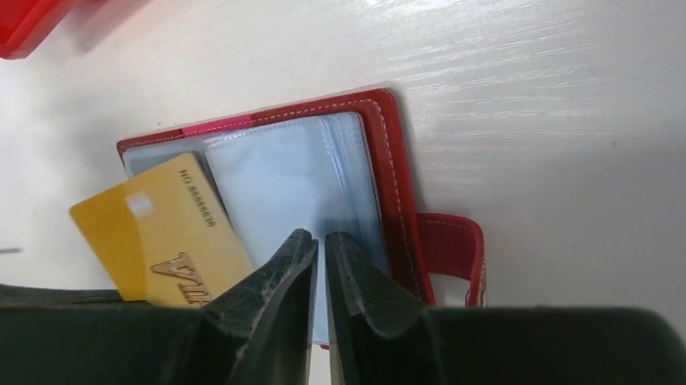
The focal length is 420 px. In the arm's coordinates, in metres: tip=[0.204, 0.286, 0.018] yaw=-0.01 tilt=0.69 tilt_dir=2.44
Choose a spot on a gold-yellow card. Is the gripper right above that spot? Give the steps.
Gold-yellow card: pixel (154, 229)
Where the gripper would land: (324, 238)
Error right in the picture ≈ -0.066 m
Error up in the picture ≈ -0.008 m (measured in the arm's xy plane; from this camera angle, the point appears above the landing spot)
Picture right, in the arm's axes = (cos(yaw), sin(yaw)) = (cos(-0.01), sin(-0.01)) = (1.000, -0.010)
Picture up, in the arm's axes = (-sin(yaw), cos(yaw)) = (0.010, 1.000)
Move = error right × picture right + error up × picture up = -0.066 × (1.000, -0.010) + (-0.008) × (0.010, 1.000) = (-0.066, -0.007) m
Goal = tip + move = (0.204, 0.286) + (-0.066, -0.007) = (0.138, 0.279) m
Length of the move = √((-0.066)² + (-0.007)²) = 0.066 m
Lined up (within 0.02 m)? 0.066 ≥ 0.02, so no
